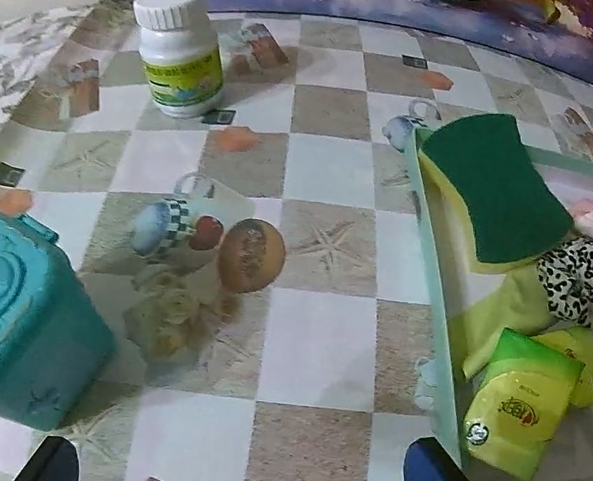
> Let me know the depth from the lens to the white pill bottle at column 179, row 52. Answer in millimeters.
I'd estimate 285 millimeters.
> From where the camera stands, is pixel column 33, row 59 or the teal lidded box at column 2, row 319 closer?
It's the teal lidded box at column 2, row 319.
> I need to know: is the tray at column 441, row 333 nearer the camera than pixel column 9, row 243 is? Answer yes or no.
no
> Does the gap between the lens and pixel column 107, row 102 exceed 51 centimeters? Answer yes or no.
no
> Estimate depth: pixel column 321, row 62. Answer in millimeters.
The depth is 391 millimeters.
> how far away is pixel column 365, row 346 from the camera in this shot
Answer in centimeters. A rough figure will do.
Roughly 24 centimeters.
